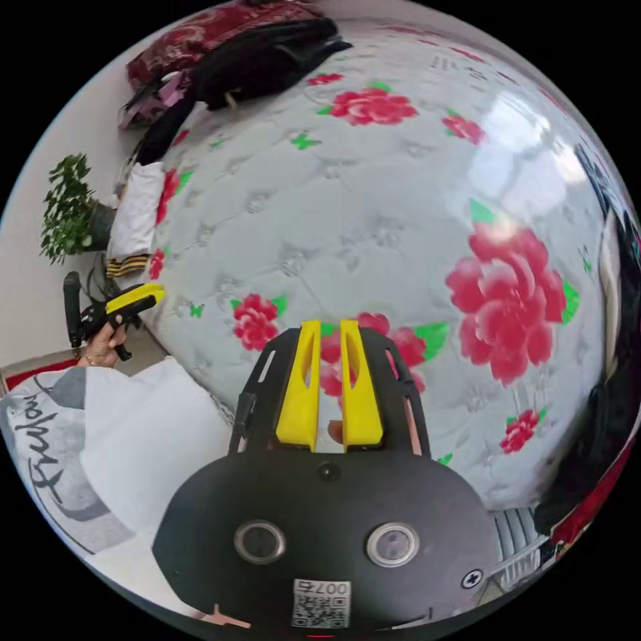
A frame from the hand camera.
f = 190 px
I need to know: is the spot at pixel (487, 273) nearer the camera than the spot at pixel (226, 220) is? yep
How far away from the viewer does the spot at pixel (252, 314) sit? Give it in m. 0.269 m
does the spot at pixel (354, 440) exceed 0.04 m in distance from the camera yep
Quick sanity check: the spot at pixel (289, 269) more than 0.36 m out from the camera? nope
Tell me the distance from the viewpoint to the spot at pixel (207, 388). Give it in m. 0.303 m
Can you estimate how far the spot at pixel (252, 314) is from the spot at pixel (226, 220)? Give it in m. 0.177 m
